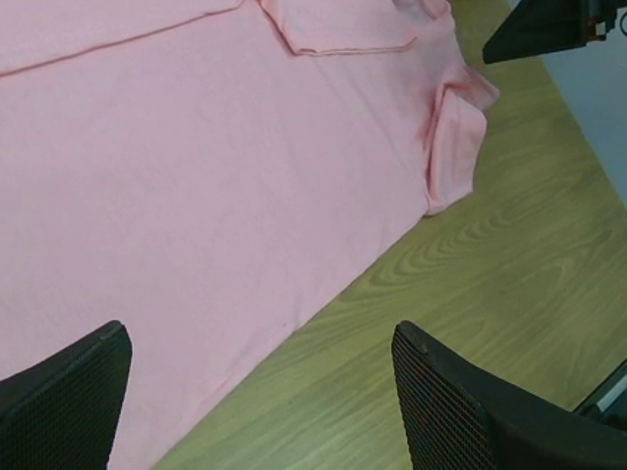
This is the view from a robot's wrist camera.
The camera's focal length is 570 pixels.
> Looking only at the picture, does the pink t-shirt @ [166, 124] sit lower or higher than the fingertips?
higher
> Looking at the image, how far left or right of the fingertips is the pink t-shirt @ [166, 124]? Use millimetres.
left: 76 millimetres
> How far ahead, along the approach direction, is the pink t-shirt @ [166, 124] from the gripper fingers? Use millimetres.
256 millimetres
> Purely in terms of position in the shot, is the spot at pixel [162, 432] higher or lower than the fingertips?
lower
